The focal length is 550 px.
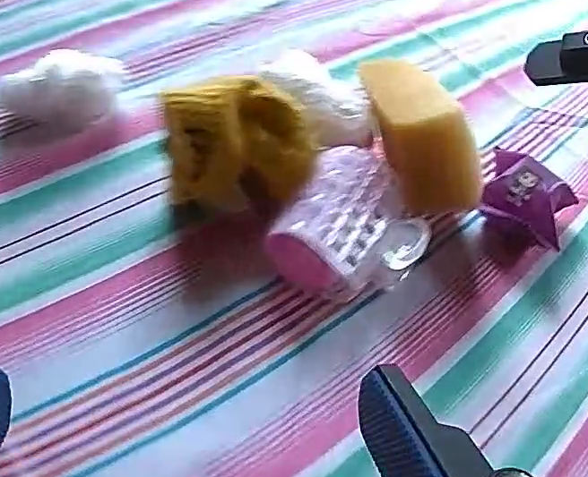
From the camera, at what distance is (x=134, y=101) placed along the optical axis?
0.296 m

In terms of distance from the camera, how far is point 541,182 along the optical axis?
263mm

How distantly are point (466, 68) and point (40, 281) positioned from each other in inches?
12.59

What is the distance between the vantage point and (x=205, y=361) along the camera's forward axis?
20.9cm

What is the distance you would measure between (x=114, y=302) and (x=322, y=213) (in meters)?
0.093

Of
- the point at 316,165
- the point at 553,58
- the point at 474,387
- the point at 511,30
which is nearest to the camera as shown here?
the point at 553,58

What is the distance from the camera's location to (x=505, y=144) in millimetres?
331

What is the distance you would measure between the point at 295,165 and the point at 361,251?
4.7cm

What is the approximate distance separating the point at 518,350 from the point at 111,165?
0.710 ft

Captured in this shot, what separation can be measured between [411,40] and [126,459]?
343mm

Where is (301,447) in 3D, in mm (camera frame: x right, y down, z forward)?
(5, 77, 194)

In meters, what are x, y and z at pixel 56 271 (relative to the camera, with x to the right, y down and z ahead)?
(-0.101, 0.015, 0.220)

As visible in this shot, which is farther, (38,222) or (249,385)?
(38,222)

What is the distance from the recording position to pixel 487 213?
266mm

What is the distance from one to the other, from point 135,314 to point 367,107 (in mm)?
150

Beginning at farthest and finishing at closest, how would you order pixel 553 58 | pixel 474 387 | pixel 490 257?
pixel 490 257
pixel 474 387
pixel 553 58

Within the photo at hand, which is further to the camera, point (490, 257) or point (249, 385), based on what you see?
point (490, 257)

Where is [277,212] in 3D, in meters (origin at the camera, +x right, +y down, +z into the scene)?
(-0.007, -0.011, 0.239)

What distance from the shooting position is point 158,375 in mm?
201

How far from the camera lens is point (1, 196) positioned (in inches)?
9.37

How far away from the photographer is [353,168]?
0.243 metres

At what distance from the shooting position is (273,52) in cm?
34.7

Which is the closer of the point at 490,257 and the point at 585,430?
the point at 585,430
